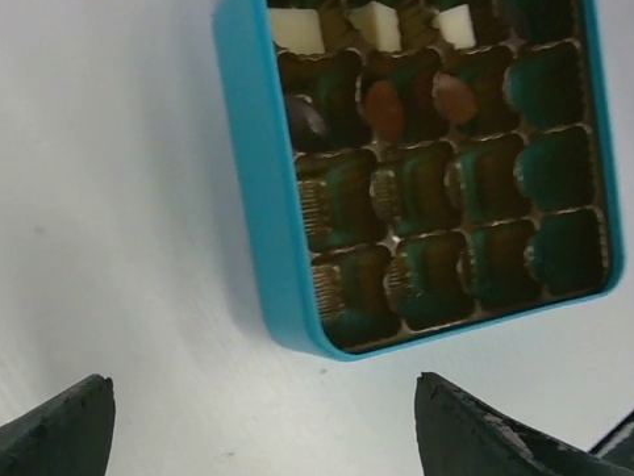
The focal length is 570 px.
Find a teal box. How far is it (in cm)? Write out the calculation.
Pixel: (436, 233)
Edge pixels: (240, 182), (609, 140)
Size in the image = √((609 - 240)² + (182 - 140)²) = 371 px
Real size ≈ 19.1 cm
Distance = focal length × real size / size in the image = 570 × 19.1 / 371 = 29.3 cm
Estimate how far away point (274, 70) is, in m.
0.226
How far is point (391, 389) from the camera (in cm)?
31.5
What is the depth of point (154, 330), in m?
0.269
